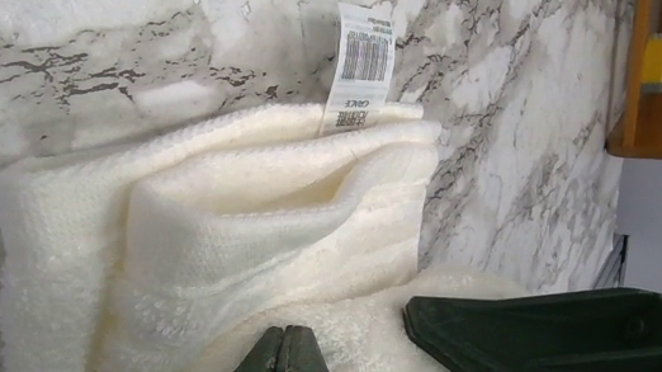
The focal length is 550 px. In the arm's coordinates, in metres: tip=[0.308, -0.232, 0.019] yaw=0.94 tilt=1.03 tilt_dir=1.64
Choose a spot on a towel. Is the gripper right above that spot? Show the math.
Towel: pixel (194, 234)
Where the gripper would land: (241, 324)
Error right in the picture ≈ -0.033 m
Error up in the picture ≈ 0.035 m
Picture right, in the arm's axes = (cos(yaw), sin(yaw)) = (cos(0.94), sin(0.94)) = (0.590, 0.808)
Picture up, in the arm's axes = (-sin(yaw), cos(yaw)) = (-0.808, 0.590)
Move = error right × picture right + error up × picture up = -0.033 × (0.590, 0.808) + 0.035 × (-0.808, 0.590) = (-0.048, -0.006) m
New position = tip + move = (0.308, -0.232) + (-0.048, -0.006) = (0.260, -0.238) m
Distance to move = √((-0.048)² + (-0.006)²) = 0.048 m
Lined up (within 0.02 m)? 0.048 ≥ 0.02, so no
